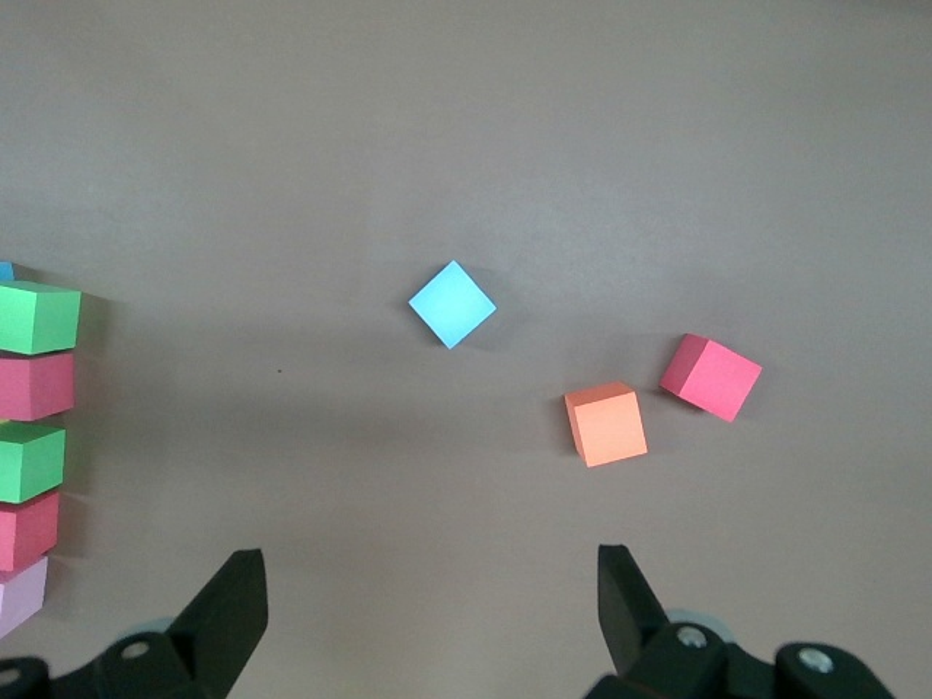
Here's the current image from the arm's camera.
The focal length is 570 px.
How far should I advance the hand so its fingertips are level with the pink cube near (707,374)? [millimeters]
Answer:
About 374 millimeters.
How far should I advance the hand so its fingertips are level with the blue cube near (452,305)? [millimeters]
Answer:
About 374 millimeters.
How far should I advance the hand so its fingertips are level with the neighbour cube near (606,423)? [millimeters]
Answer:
About 372 millimeters.
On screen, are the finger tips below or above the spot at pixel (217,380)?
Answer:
In the shot, the finger tips are below the spot at pixel (217,380).
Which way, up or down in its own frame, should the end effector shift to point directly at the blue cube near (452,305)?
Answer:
In gripper coordinates, the vertical direction toward the blue cube near (452,305) is up.
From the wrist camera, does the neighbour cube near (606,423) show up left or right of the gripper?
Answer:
The answer is right.
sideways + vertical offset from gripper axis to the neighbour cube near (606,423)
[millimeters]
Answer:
It's 146 millimeters to the right and 52 millimeters down in the gripper's frame.
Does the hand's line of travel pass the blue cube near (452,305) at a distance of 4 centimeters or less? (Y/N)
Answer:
N
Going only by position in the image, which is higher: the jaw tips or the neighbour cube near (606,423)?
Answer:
In the image, the neighbour cube near (606,423) appears higher than the jaw tips.
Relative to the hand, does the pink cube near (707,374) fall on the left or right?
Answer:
Right.
